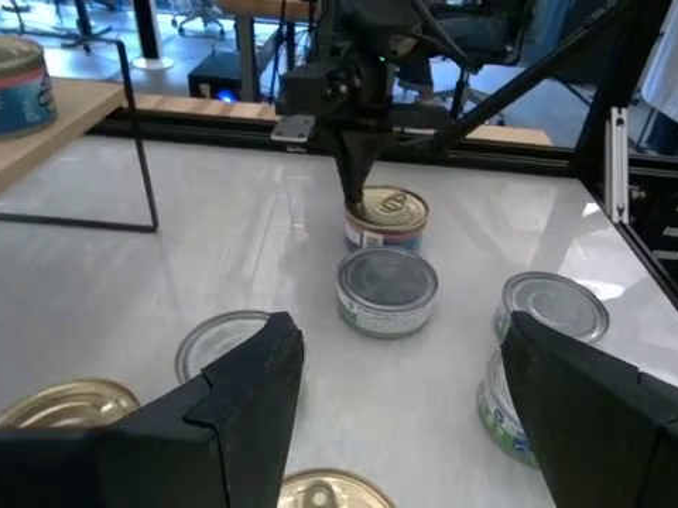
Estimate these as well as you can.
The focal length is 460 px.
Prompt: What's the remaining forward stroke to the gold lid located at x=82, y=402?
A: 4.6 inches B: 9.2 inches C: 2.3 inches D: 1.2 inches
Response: A

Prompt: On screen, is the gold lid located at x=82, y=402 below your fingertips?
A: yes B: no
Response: A

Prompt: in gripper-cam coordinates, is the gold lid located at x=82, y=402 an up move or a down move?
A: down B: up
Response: A

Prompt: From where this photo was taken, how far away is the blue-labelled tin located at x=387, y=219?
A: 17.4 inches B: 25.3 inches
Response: A

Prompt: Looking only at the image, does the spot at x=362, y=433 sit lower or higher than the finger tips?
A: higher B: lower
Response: B

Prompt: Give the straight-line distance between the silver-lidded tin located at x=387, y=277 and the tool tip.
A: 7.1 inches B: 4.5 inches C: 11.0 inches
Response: C

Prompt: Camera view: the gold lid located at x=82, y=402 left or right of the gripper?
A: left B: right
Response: A

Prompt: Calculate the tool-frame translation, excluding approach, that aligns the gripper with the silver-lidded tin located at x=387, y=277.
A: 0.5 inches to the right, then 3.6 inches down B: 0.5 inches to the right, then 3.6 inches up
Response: A

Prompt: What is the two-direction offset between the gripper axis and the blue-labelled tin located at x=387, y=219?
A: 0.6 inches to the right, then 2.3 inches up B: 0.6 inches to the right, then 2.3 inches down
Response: B

